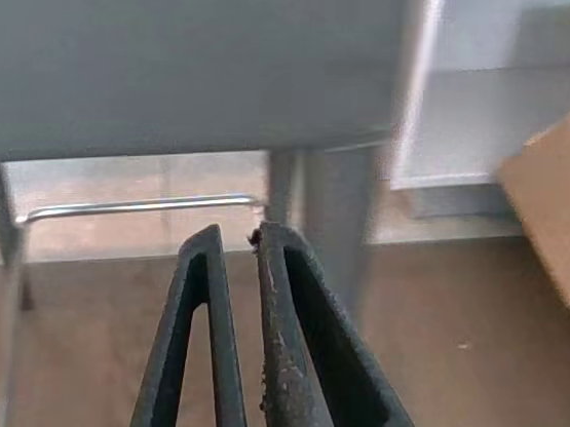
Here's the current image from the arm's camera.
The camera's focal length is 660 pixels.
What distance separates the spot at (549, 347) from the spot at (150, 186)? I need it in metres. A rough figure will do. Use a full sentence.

The 3D distance between the spot at (549, 347) and the spot at (150, 186) comes to 0.68m.

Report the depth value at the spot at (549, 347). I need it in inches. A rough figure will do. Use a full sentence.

The spot at (549, 347) sits 37in from the camera.

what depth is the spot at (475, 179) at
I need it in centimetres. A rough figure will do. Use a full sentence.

Measured from the camera, the spot at (475, 179) is 103cm away.

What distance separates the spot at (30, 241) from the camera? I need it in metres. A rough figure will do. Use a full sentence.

The spot at (30, 241) sits 1.03m from the camera.

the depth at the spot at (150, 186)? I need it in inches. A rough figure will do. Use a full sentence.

The distance from the camera to the spot at (150, 186) is 46in.

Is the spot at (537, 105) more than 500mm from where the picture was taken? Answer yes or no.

yes

